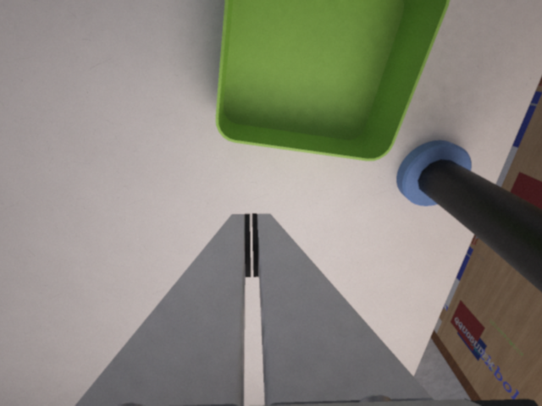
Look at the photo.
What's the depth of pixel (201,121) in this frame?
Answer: 33.9 centimetres.
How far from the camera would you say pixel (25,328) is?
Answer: 48.5 centimetres.
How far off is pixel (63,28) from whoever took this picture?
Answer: 28.1 centimetres.
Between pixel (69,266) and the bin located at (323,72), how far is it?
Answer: 46.9 centimetres.
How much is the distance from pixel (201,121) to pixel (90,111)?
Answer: 13.1 centimetres.
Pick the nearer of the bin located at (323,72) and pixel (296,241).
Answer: The bin located at (323,72).
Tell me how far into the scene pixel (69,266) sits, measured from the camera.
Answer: 42.7 centimetres.
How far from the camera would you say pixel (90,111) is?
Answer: 32.1 centimetres.
